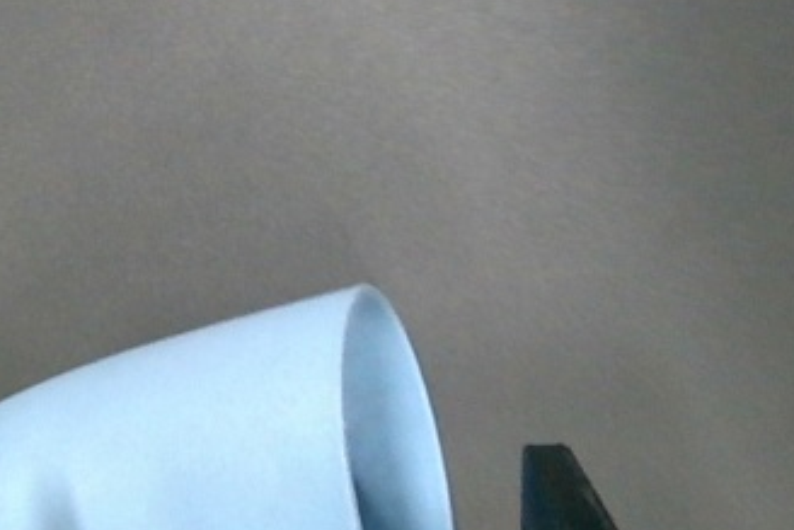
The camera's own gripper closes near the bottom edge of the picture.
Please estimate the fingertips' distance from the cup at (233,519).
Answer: about 0.5 centimetres
